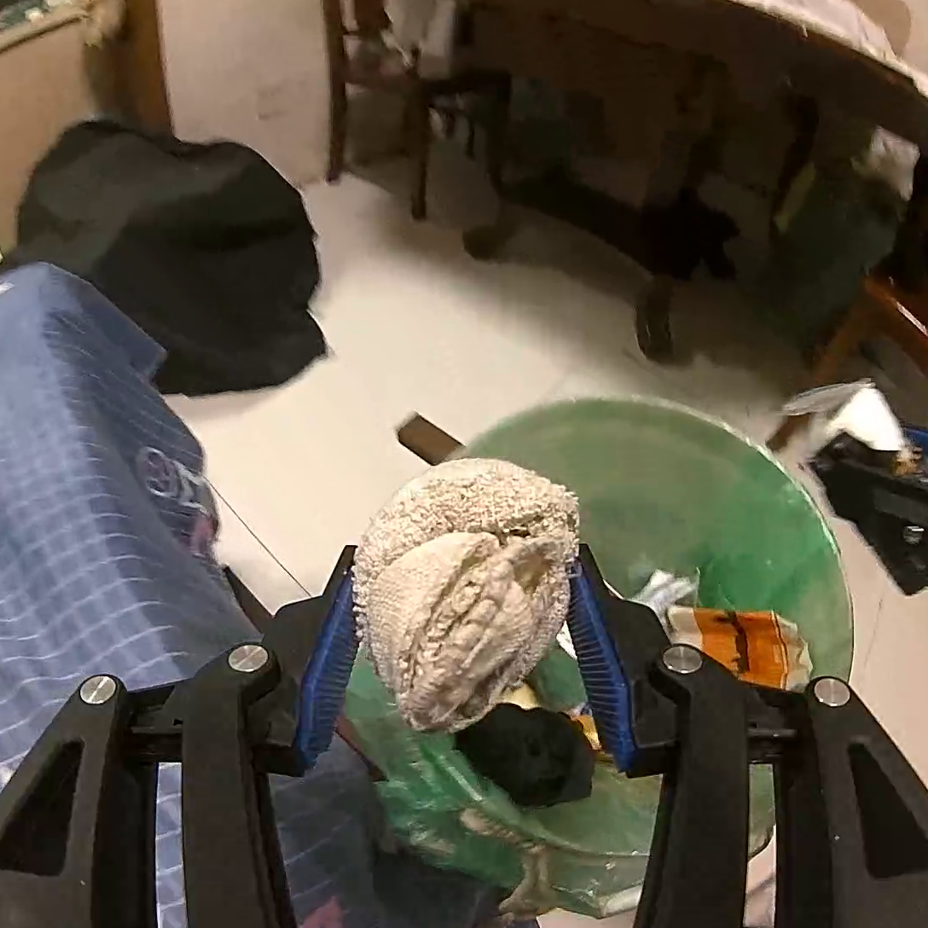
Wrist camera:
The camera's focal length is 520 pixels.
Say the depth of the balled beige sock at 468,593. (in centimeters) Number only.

8.9

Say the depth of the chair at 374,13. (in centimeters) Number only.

119.6

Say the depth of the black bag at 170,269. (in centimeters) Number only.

86.1

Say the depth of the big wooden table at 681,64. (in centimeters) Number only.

54.8

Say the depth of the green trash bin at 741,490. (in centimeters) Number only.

27.9

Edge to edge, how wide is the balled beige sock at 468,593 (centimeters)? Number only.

4.5

